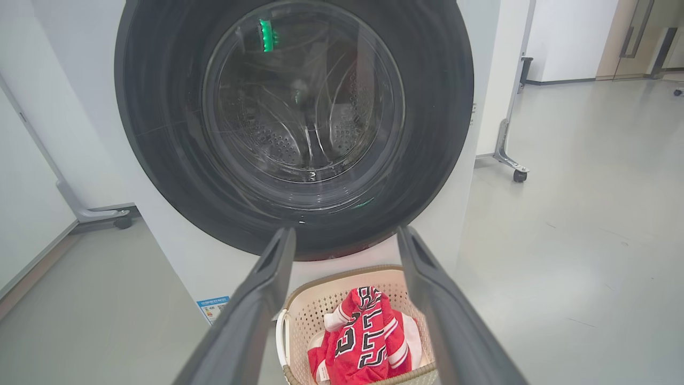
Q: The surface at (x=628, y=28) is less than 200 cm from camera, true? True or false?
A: false
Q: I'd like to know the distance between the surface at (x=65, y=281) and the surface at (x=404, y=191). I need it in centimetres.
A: 89.3 cm
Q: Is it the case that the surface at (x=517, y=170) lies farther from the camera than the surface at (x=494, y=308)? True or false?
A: true
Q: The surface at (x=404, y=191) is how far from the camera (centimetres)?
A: 44.0 cm
